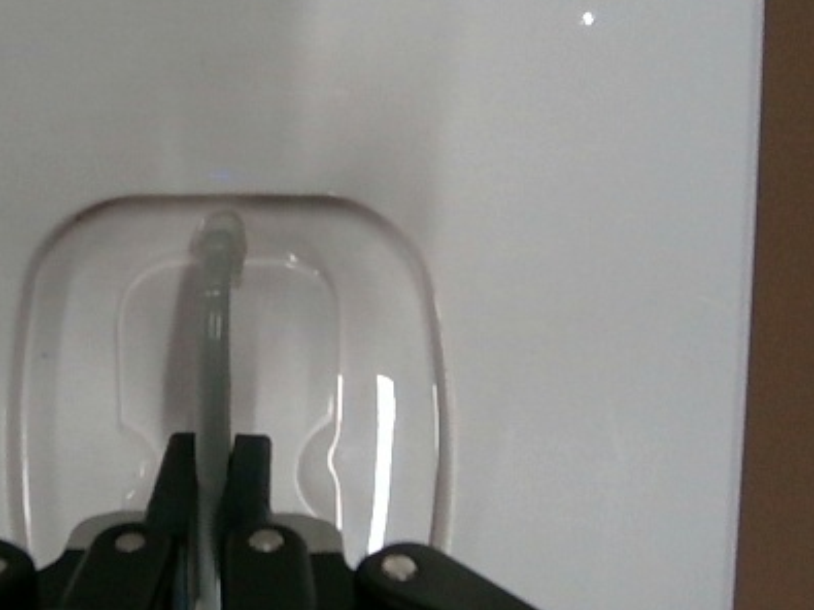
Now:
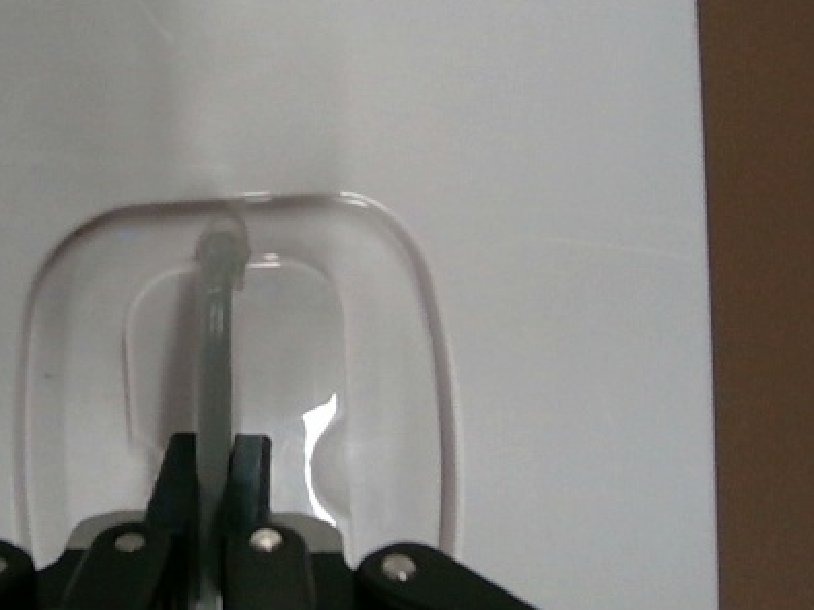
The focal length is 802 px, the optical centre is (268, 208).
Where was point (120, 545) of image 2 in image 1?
on the gripper
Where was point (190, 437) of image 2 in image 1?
on the gripper
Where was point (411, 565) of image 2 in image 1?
on the gripper
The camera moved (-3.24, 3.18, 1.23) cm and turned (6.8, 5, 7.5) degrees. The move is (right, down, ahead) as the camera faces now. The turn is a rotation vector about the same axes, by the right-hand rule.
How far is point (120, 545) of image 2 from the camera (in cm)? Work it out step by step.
Same point in image 1: it moves with the camera, so can't triangulate
Depth by eye ≈ 11.8 cm
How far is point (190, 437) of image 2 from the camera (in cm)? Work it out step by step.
Same point in image 1: it moves with the camera, so can't triangulate
Depth by eye ≈ 16.3 cm
